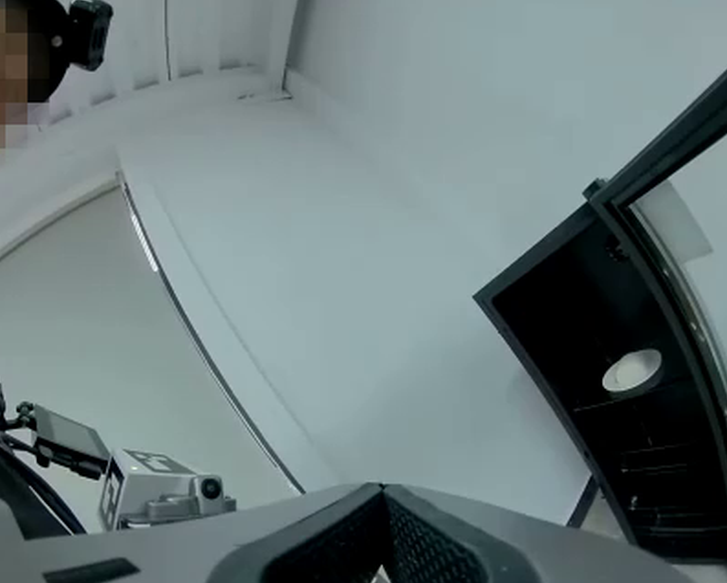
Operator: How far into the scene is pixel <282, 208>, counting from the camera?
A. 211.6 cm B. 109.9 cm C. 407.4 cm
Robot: B. 109.9 cm
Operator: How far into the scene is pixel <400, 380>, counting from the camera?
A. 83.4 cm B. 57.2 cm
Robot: A. 83.4 cm
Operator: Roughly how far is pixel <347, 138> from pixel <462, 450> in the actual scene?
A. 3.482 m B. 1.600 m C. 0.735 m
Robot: B. 1.600 m
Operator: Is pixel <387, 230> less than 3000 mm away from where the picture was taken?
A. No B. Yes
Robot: B. Yes
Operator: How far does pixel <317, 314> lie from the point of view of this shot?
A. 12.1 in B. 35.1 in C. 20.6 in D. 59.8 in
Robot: B. 35.1 in
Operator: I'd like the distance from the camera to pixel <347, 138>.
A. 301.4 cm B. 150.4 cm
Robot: B. 150.4 cm
